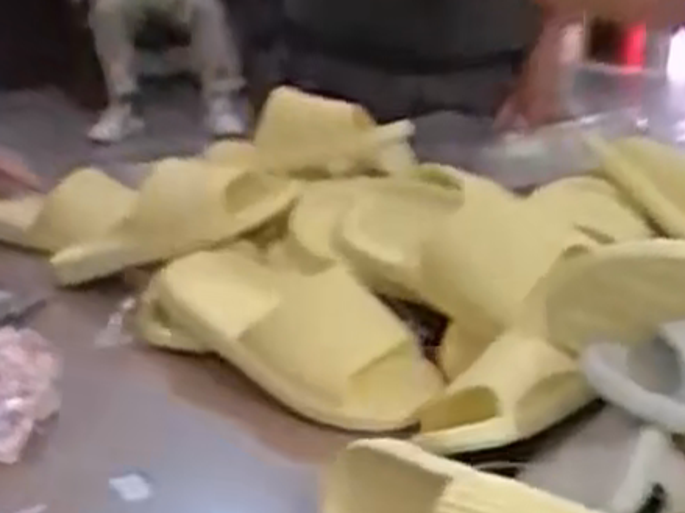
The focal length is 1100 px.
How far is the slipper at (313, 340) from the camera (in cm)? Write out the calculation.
Opposite edges: (183, 256), (412, 425)
True span across the view ≈ 22.9 cm
Span in the image = √((412 - 183)² + (425 - 256)²) = 285 px
Depth = focal length × true span / span in the image = 1100 × 22.9 / 285 = 88.4 cm
